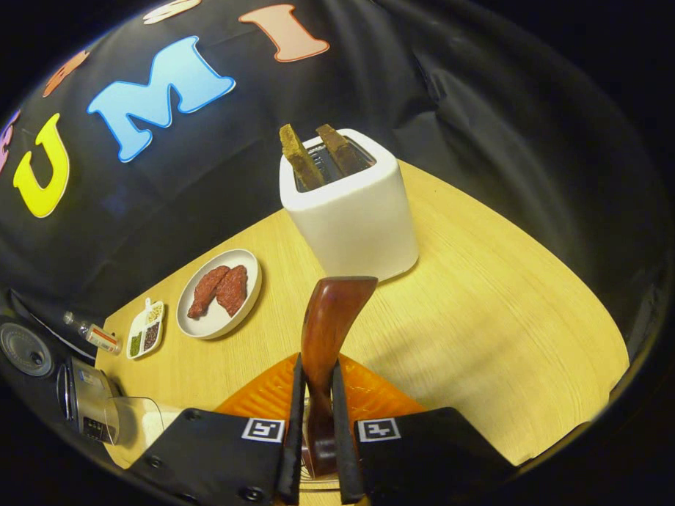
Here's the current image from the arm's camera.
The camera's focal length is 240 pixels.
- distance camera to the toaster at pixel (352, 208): 196 millimeters
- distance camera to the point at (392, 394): 89 millimeters
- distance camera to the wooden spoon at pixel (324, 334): 102 millimeters
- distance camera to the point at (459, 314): 220 millimeters
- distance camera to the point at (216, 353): 294 millimeters
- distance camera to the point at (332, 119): 516 millimeters
